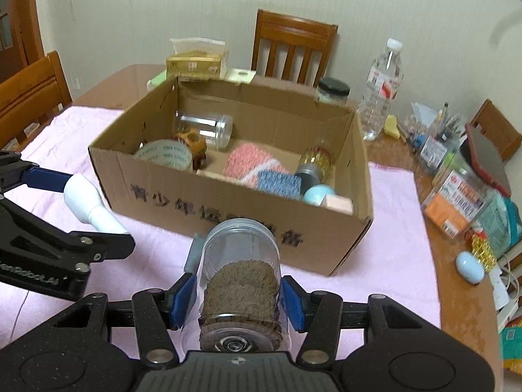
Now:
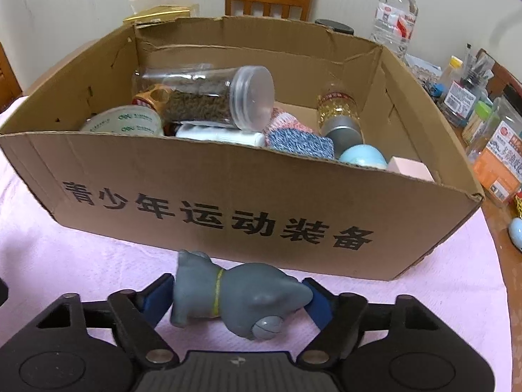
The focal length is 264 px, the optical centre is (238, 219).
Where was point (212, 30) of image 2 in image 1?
[232, 92]
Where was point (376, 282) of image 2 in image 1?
[316, 275]
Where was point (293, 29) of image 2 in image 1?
[290, 96]
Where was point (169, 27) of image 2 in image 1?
[203, 84]
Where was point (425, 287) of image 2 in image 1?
[355, 286]
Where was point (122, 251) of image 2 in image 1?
[156, 234]
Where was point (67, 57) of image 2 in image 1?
[114, 77]
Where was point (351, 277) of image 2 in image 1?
[299, 269]
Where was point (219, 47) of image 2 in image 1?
[237, 104]
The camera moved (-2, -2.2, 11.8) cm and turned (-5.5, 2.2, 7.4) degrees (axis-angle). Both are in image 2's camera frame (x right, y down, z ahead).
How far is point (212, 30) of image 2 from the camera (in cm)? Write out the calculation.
In image 1: (232, 92)
Lens distortion: too large to triangulate
Depth by eye ≈ 23.6 cm
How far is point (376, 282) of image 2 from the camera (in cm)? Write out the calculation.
In image 1: (316, 275)
Lens distortion: too large to triangulate
Depth by eye ≈ 17.5 cm
